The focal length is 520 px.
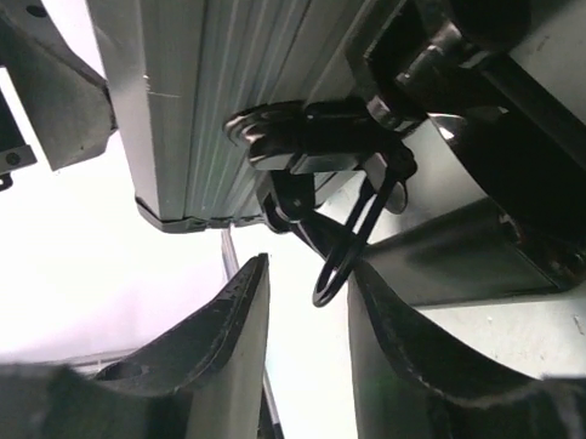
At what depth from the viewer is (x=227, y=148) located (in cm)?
15.9

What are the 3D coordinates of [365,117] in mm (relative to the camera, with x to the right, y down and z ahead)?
(19, -27, 136)

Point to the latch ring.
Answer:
(337,261)

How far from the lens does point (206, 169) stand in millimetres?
177

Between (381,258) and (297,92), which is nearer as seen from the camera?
(297,92)

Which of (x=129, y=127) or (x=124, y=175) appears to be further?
(x=124, y=175)

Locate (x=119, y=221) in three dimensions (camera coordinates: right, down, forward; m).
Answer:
(-0.253, 0.002, 0.775)

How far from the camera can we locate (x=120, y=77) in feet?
0.385

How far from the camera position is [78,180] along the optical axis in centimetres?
72.0

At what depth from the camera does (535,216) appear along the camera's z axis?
0.295 feet

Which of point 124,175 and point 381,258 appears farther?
point 124,175

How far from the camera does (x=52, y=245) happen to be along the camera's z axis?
0.771 metres

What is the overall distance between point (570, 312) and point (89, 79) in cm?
16.9

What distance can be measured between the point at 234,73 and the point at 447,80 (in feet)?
0.150

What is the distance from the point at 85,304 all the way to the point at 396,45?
855 mm

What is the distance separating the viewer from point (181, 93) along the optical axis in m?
0.115

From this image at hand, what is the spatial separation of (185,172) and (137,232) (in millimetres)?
651

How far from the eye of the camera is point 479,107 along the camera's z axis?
0.277 feet
